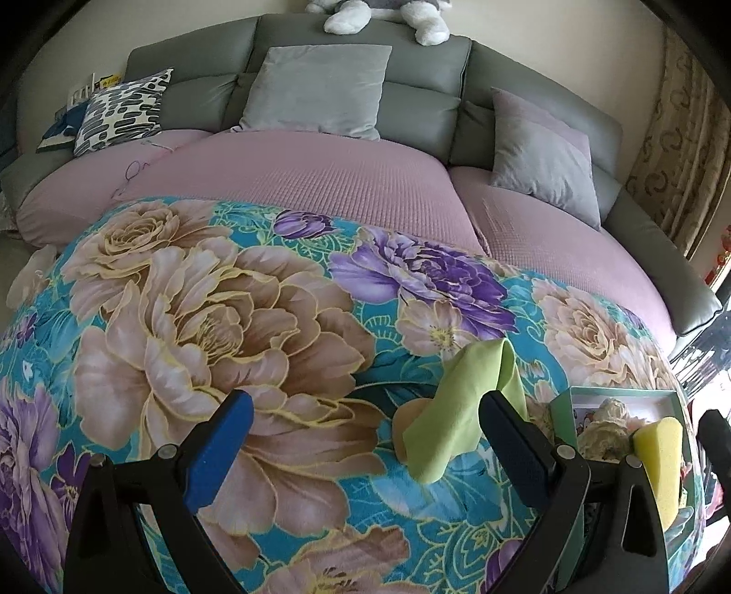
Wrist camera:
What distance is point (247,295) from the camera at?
approximately 0.232 m

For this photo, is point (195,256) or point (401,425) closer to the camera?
point (401,425)

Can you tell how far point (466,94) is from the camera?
approximately 0.694 m

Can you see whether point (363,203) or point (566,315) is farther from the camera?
point (363,203)

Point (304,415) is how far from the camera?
approximately 0.175 m

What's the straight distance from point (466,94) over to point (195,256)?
approximately 0.979 m

